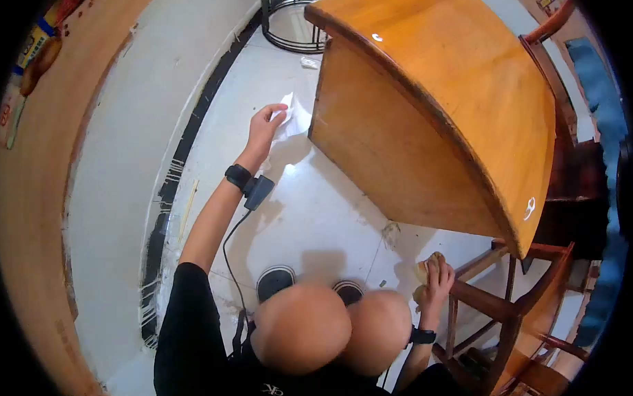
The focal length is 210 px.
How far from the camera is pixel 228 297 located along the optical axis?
0.603 metres

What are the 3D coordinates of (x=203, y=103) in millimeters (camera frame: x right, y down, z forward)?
(-369, -304, 566)

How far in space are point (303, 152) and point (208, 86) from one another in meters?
0.387

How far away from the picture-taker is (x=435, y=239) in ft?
2.191

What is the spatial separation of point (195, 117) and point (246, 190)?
39.0 cm

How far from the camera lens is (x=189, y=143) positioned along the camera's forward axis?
0.590 m

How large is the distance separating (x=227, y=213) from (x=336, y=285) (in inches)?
16.41

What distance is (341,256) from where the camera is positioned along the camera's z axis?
0.642 m

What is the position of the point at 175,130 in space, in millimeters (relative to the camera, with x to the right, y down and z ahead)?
(-401, -189, 481)

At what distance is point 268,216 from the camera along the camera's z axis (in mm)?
617

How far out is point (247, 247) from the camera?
0.604 metres

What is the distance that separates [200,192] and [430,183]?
2.052ft

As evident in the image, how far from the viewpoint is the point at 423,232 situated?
2.147 ft

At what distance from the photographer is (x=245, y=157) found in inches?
14.99

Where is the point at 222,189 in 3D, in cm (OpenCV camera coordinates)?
(-16.7, -1.5, 35.1)

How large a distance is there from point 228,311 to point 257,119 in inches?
24.10

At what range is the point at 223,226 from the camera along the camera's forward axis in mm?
352
